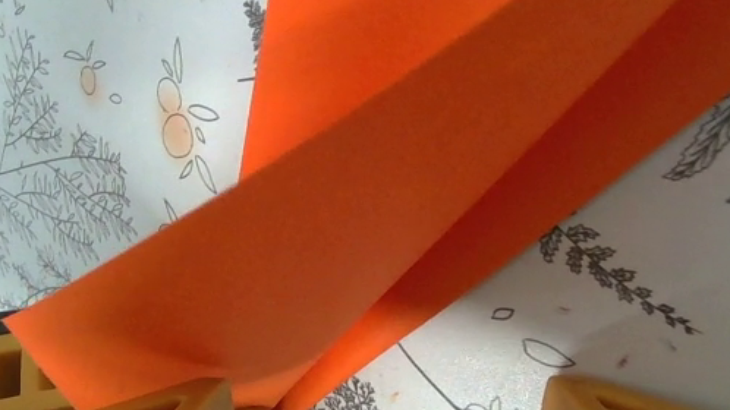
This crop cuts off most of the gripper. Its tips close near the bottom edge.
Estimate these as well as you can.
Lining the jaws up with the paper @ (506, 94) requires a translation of 14 millimetres right and 52 millimetres up.
